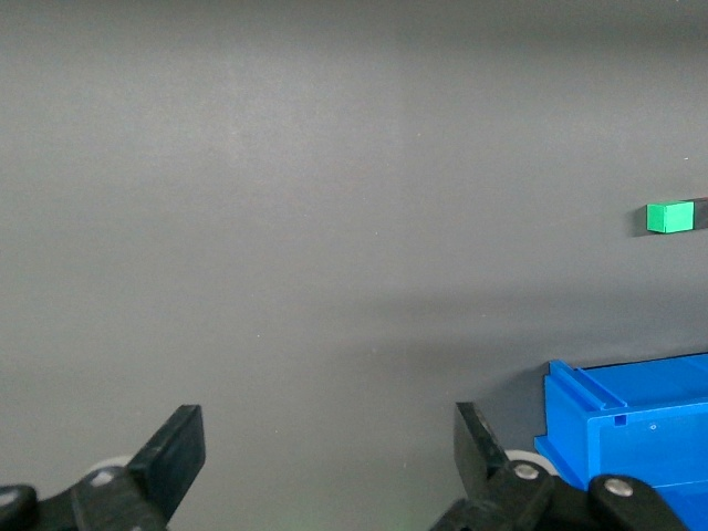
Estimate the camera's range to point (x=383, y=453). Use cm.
62 cm
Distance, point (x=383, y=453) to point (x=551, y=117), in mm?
513 mm
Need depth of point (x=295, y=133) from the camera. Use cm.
54 cm
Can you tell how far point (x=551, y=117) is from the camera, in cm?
54 cm
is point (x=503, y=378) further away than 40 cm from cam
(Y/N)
Y
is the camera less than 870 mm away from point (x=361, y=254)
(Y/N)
Y
